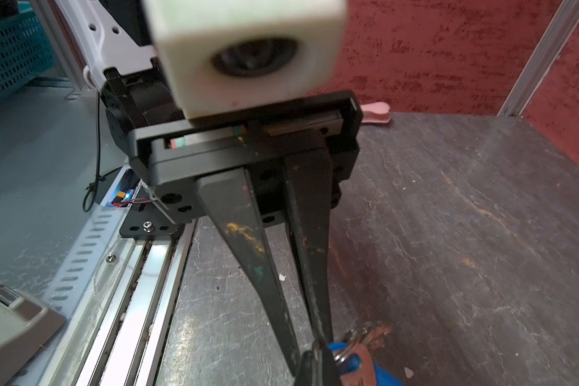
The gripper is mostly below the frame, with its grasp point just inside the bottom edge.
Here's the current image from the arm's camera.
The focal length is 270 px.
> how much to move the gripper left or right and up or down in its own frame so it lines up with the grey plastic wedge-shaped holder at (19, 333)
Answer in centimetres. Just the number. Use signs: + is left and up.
24.8, -9.4
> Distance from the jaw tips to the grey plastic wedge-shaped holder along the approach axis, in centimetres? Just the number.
9.5
